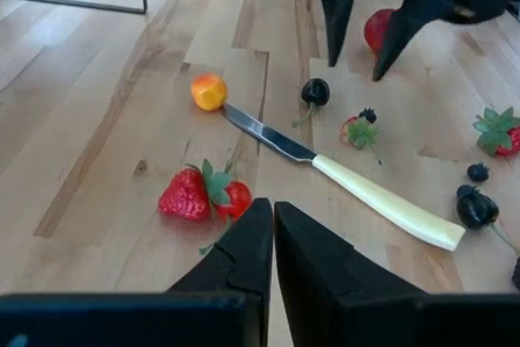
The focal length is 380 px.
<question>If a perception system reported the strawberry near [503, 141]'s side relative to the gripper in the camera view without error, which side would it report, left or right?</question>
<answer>right</answer>
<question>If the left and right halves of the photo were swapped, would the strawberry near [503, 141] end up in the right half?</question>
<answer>no</answer>
